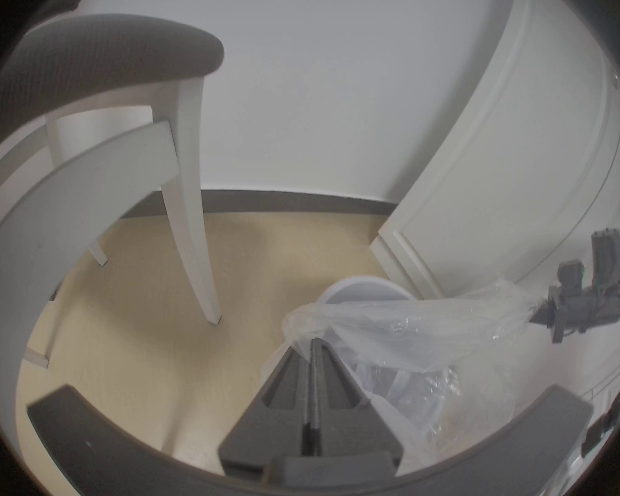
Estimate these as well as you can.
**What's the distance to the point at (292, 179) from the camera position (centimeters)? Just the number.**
57.8

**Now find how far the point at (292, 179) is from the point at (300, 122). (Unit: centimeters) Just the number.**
19.0

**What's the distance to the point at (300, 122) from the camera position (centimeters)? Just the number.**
43.1

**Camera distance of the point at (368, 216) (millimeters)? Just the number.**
874

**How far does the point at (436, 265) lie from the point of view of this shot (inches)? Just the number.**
17.6

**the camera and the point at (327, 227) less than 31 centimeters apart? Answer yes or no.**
No

